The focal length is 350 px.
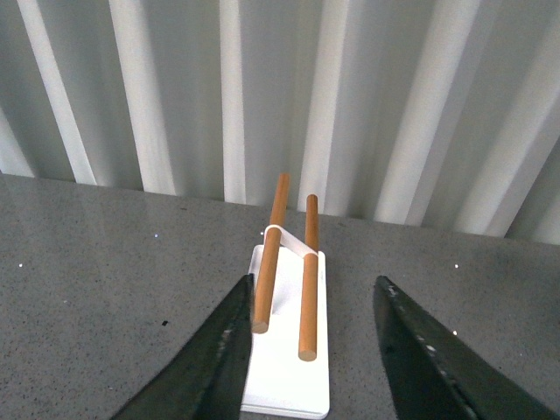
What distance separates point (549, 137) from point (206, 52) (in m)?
0.535

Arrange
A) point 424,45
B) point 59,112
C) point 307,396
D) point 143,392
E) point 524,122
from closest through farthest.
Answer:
point 143,392, point 307,396, point 424,45, point 524,122, point 59,112

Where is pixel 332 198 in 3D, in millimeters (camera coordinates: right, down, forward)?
(93, -30, 620)

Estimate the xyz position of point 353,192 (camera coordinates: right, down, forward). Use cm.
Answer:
(13.4, -4.2, 63.0)

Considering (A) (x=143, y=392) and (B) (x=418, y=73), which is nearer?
(A) (x=143, y=392)

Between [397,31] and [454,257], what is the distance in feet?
1.157

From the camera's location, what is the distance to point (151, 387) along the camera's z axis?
0.200ft

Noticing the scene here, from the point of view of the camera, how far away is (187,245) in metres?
0.543

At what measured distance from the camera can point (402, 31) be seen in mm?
475

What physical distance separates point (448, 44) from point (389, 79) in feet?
0.290

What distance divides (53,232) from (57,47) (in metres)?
0.283

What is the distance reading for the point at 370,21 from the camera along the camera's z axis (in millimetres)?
460

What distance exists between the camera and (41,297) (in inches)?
17.24

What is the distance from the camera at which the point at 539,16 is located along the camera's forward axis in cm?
45.0

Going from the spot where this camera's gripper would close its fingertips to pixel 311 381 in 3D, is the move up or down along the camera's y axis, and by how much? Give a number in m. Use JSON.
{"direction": "down", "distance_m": 0.150}

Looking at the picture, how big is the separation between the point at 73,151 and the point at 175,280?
34.5cm

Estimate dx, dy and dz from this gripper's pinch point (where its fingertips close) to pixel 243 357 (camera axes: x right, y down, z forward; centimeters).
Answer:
(-1.8, 1.4, -1.6)

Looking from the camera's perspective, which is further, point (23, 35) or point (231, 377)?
point (23, 35)

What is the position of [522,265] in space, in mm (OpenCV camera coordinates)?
(389, 80, 553)

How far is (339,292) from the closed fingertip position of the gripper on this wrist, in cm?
38.9

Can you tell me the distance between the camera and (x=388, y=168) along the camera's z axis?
590mm

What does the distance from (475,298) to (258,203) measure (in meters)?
0.380

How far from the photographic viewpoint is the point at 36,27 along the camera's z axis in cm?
50.5

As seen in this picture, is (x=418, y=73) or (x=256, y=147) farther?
(x=256, y=147)

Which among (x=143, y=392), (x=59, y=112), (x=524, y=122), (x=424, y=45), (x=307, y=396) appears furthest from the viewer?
(x=59, y=112)

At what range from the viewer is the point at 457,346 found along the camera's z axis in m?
0.070

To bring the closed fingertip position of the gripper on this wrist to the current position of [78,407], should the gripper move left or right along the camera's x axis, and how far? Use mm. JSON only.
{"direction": "left", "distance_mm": 198}
